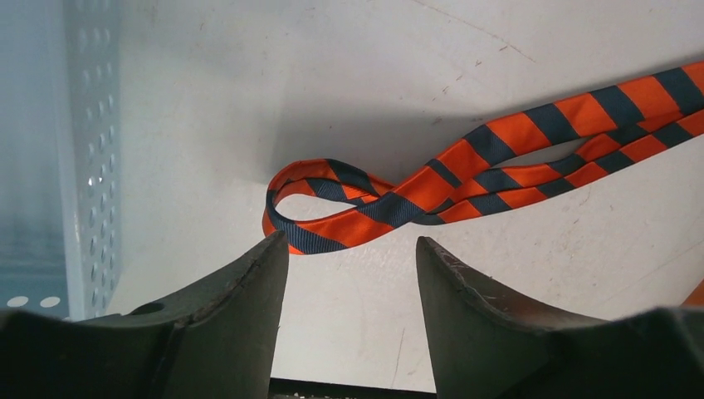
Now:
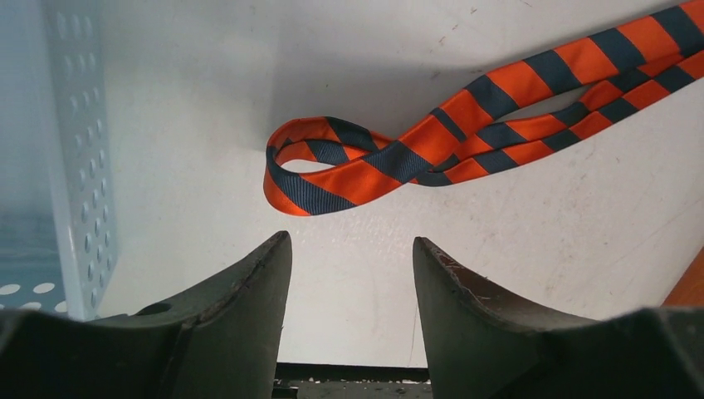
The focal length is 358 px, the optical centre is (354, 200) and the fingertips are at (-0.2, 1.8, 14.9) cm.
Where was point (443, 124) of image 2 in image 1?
[439, 174]
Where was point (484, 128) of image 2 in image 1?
[480, 173]
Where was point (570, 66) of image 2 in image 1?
[569, 120]
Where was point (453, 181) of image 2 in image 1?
[447, 221]
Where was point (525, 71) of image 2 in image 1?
[525, 123]
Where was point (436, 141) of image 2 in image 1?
[430, 191]
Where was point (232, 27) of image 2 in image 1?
[244, 69]
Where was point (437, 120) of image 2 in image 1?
[432, 170]
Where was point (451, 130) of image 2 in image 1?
[446, 179]
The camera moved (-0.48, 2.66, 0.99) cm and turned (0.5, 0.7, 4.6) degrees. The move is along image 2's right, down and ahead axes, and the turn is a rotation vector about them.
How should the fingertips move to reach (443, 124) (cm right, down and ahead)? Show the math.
Match in image 1: (439, 174)
Lens distortion: small
Corrected for the turn = (439, 174) rotated by (-0.5, -0.7, -4.6) degrees = (432, 171)
Parallax in y = 171 - 124 = 47 px
Pixels from centre = 171 - 200 = -29 px
Depth = (focal length * move down - pixels from centre * move ahead) / parallax = (358 * 2.66 - (-29) * 0.99) / 47 = (952.28 - (-28.71)) / 47 = 980.99 / 47 = 20.9 cm
Right of the camera = (x - centre x) * depth / focal length = (443 - 354) * 20.9 / 358 = 5.2 cm
Down from the camera = (y - centre y) * depth / focal length = (124 - 200) * 20.9 / 358 = -4.4 cm
From the fingertips = (right, down, depth) - fingertips = (5.2, -4.4, 20.9) - (-0.2, 1.8, 14.9) = (5.4, -6.2, 6.0) cm
Would closing now pinch that exact spot? no
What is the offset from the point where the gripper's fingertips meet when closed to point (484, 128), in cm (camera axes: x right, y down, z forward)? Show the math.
Match in image 1: (480, 173)
Lens distortion: small
Corrected for the turn = (480, 173) rotated by (-0.5, -0.7, -4.6) degrees = (473, 166)
Parallax in y = 166 - 128 = 38 px
Pixels from centre = 166 - 200 = -34 px
Depth = (focal length * move down - pixels from centre * move ahead) / parallax = (358 * 2.66 - (-34) * 0.99) / 38 = (952.28 - (-33.66)) / 38 = 985.94 / 38 = 25.9 cm
Right of the camera = (x - centre x) * depth / focal length = (484 - 354) * 25.9 / 358 = 9.4 cm
Down from the camera = (y - centre y) * depth / focal length = (128 - 200) * 25.9 / 358 = -5.2 cm
From the fingertips = (right, down, depth) - fingertips = (9.4, -5.2, 25.9) - (-0.2, 1.8, 14.9) = (9.6, -7.0, 11.0) cm
Would closing now pinch that exact spot? no
